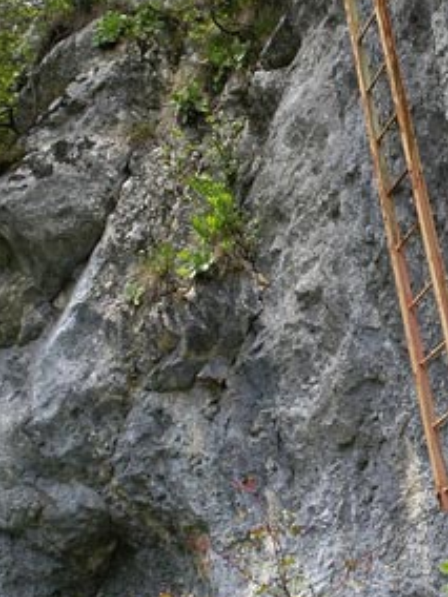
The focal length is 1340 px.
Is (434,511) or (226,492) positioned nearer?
(434,511)

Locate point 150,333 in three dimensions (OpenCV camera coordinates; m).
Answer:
(-0.58, 0.27, 10.66)

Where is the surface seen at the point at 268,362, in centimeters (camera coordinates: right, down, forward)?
(32, 46, 955)

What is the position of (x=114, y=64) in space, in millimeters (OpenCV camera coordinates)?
(-1056, -2277, 13123)

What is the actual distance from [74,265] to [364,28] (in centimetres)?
390

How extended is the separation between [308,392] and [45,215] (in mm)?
3899

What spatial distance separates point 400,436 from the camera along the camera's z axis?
8460 mm

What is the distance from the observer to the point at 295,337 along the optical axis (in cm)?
934

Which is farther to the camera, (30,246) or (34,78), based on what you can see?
(34,78)

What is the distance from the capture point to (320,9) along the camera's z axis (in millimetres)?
10459

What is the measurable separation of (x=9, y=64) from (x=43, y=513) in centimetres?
585

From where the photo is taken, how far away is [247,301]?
9876 mm

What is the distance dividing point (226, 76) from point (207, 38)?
1.79 ft

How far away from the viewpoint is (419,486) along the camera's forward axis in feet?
26.9

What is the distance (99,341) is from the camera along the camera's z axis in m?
11.2

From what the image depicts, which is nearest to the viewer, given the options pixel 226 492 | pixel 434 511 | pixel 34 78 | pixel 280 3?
pixel 434 511

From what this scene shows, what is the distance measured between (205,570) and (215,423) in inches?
44.7

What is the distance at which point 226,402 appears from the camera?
9909 millimetres

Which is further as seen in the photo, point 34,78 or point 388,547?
point 34,78

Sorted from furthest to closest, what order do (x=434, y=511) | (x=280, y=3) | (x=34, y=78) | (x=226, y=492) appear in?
(x=34, y=78) → (x=280, y=3) → (x=226, y=492) → (x=434, y=511)

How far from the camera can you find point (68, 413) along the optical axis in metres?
11.0

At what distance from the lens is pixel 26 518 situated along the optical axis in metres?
11.2

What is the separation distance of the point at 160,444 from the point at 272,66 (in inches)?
127
